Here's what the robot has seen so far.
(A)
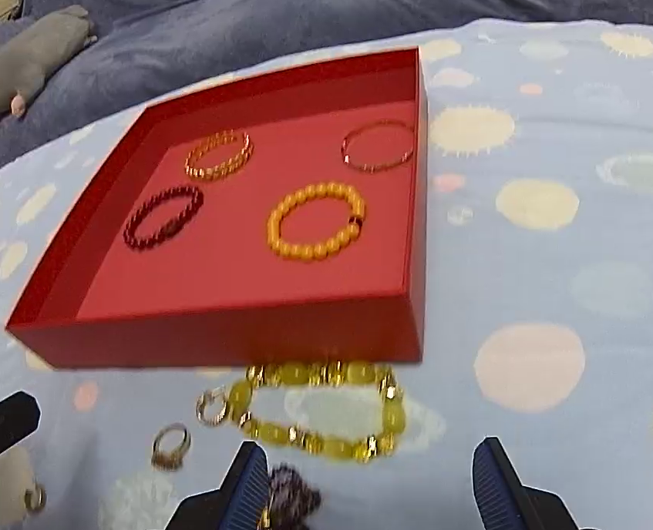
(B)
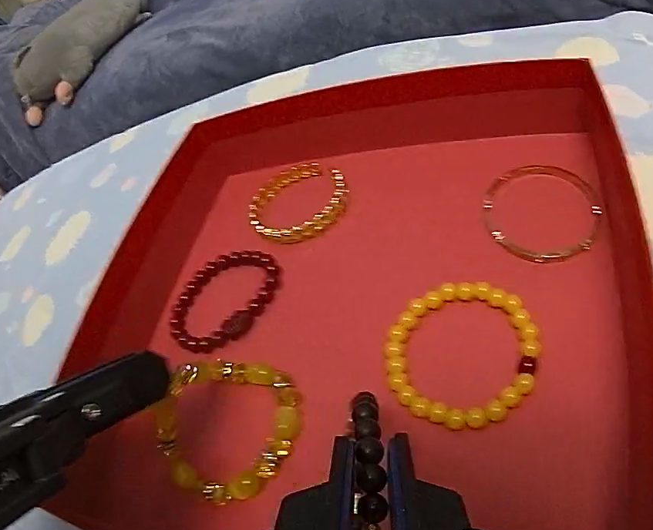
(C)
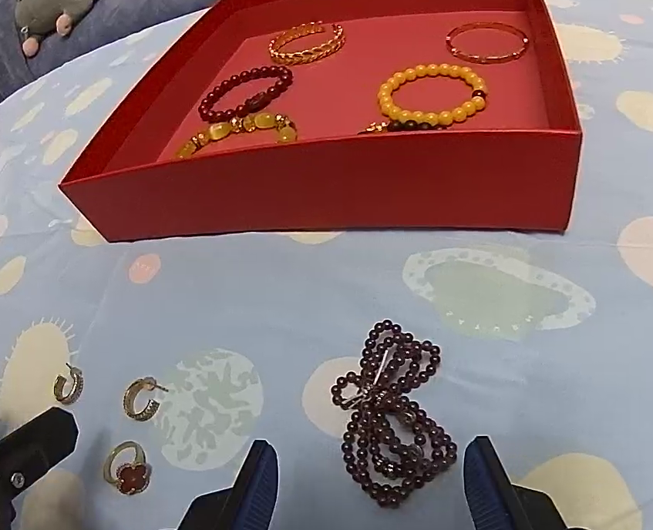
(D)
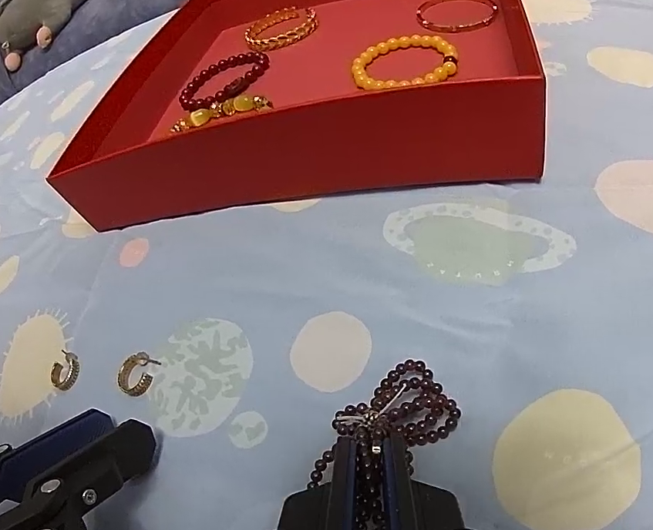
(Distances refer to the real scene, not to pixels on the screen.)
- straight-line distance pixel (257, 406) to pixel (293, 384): 0.6 inches
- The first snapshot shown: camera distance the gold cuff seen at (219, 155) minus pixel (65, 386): 4.9 inches
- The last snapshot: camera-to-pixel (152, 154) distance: 8.0 inches
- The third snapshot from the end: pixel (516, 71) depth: 8.5 inches
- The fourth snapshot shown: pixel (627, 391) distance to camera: 4.8 inches
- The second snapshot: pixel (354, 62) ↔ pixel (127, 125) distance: 28.7 inches
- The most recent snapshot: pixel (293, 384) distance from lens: 6.4 inches
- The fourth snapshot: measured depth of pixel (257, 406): 6.4 inches
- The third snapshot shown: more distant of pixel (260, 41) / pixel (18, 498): pixel (260, 41)
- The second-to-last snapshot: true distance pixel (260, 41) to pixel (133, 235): 8.8 inches
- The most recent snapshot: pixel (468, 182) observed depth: 7.6 inches
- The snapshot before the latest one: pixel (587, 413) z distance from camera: 5.2 inches
